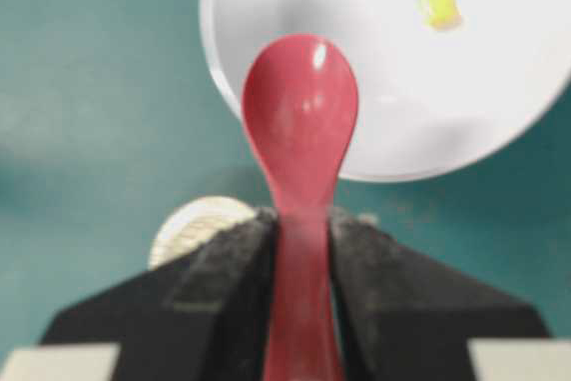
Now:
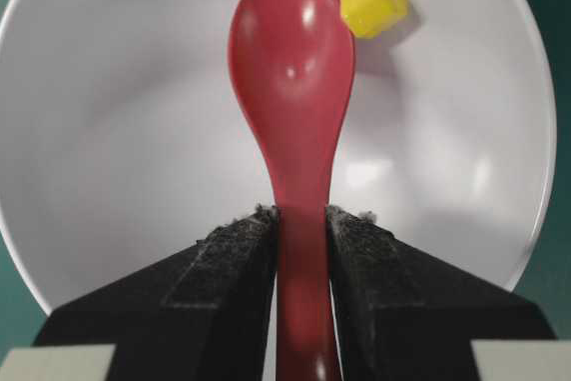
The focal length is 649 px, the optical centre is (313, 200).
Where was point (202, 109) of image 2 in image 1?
[339, 19]
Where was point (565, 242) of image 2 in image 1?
out of view
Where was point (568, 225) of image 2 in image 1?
out of view
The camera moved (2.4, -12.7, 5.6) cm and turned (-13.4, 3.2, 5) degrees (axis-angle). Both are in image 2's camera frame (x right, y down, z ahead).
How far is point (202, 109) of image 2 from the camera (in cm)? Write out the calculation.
In image 1: (339, 19)
Lens distortion: small
Corrected for the turn = (339, 19) rotated by (13.4, -3.2, -5) degrees = (279, -159)
Disparity in y = -159 − 109 = -268 px
Pixels from centre = -159 − 200 = -359 px
Depth = (focal length × move down − pixels from centre × move ahead) ÷ disparity = (649 × (-12.7) − (-359) × 5.6) ÷ (-268) = (-8242.3 − (-2010.4)) ÷ (-268) = -6231.9 ÷ (-268) = 23.3 cm
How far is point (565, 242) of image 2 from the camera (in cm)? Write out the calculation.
In image 1: out of view, so can't triangulate
Depth by eye ≈ 23.3 cm
